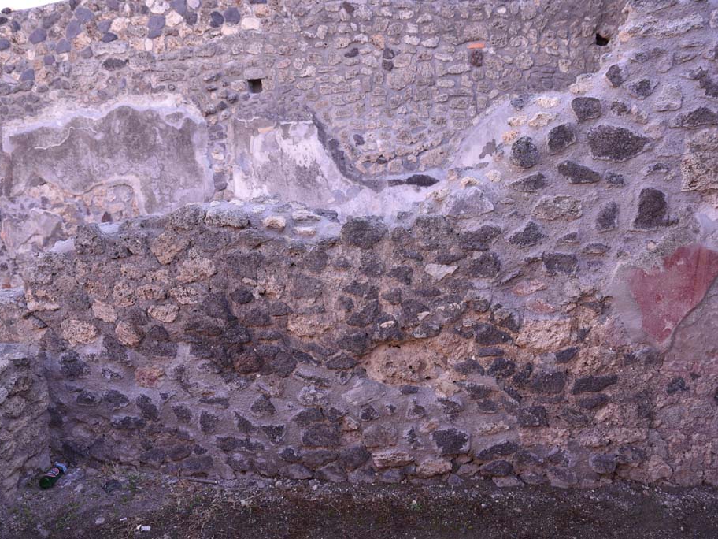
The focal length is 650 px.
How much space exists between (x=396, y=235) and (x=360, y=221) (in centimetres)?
15

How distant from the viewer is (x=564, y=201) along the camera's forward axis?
2501 millimetres

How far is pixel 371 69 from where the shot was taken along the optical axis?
5.53 m

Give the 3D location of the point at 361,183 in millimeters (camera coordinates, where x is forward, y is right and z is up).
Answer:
(5699, 25, 755)

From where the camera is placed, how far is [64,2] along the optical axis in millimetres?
5720

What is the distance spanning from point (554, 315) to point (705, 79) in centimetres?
103

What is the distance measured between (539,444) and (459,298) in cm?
68

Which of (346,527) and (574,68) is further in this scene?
(574,68)

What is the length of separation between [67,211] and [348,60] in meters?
2.91

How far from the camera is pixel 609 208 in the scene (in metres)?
2.48

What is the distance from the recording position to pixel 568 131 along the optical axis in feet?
8.13

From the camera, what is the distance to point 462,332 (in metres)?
2.62

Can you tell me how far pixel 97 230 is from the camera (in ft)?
9.31

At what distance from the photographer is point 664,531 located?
7.59ft

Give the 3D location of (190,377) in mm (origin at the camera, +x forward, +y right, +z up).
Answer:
(2858, -739, -474)

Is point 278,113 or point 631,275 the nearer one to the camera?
point 631,275

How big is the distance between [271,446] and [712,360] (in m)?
1.82

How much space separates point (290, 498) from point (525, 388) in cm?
107

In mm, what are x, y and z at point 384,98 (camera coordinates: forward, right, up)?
(5576, 220, 1461)

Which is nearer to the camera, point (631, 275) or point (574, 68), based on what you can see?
point (631, 275)

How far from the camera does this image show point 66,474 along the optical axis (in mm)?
2923
